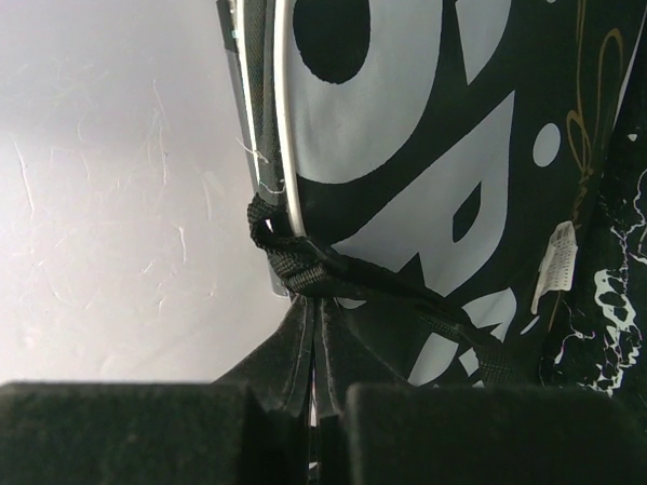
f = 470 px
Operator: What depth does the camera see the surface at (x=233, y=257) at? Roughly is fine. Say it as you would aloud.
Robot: eight hundred three millimetres
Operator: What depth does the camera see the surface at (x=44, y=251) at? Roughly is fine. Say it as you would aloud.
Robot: six hundred sixty-one millimetres
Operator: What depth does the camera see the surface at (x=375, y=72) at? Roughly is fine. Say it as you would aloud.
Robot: one hundred twenty-five millimetres
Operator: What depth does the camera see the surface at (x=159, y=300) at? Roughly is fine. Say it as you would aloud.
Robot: seven hundred forty-five millimetres
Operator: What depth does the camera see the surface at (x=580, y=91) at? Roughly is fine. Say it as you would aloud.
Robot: two hundred three millimetres
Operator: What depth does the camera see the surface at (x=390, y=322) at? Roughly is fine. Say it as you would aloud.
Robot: one hundred sixty-eight millimetres
